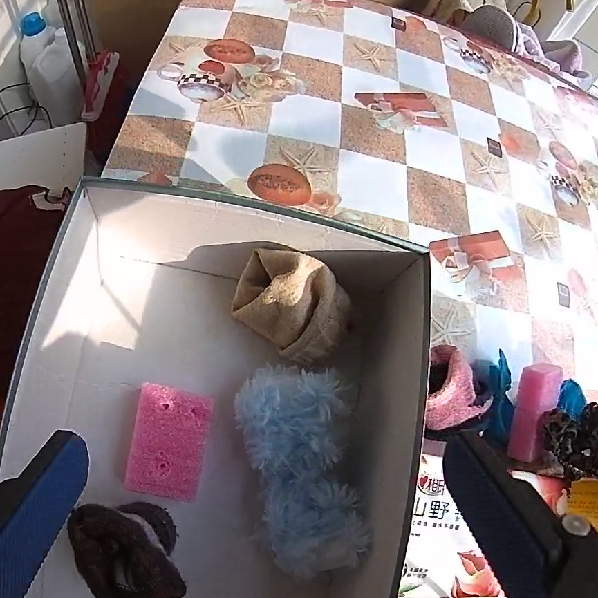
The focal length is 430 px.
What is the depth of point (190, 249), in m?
0.279
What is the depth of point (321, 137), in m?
0.359
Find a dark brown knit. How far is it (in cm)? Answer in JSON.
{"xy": [127, 557], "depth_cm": 18.2}
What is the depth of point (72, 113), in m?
0.873
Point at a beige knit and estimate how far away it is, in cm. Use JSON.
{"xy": [292, 301], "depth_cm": 24.8}
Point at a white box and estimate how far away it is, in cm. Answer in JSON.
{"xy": [54, 325], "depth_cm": 21.4}
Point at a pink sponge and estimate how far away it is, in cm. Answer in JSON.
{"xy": [168, 443], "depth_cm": 24.7}
